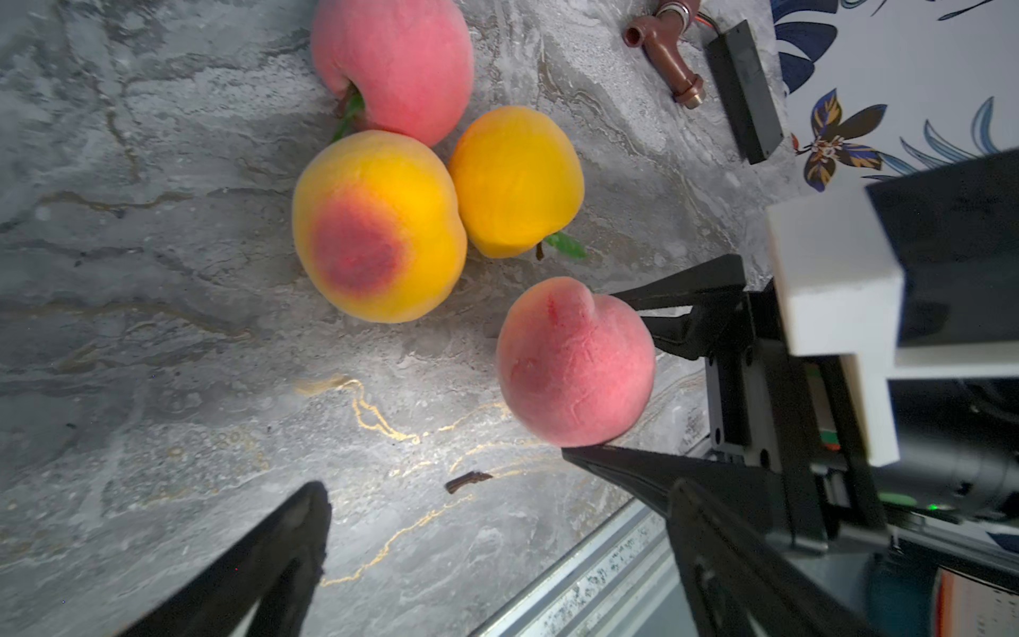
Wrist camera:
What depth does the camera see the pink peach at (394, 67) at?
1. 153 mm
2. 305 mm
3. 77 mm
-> 1. 153 mm
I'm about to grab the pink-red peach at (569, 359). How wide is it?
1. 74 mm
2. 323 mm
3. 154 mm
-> 1. 74 mm
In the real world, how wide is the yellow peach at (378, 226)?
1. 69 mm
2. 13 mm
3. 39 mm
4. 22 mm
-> 1. 69 mm
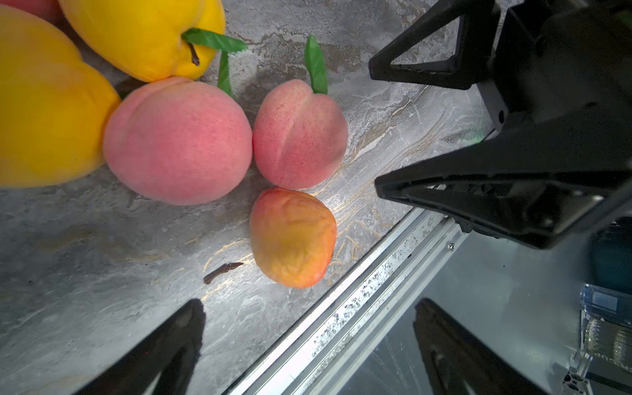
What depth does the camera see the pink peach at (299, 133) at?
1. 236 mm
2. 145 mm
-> 2. 145 mm
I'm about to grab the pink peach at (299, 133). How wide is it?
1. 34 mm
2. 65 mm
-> 2. 65 mm
